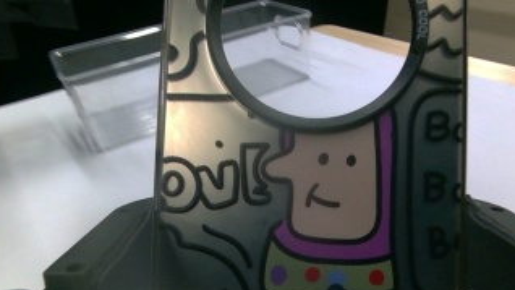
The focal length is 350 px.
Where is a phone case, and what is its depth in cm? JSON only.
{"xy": [308, 255], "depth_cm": 7.5}
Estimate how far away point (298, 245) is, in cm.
7.5
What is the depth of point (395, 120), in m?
0.074
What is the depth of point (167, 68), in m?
0.077
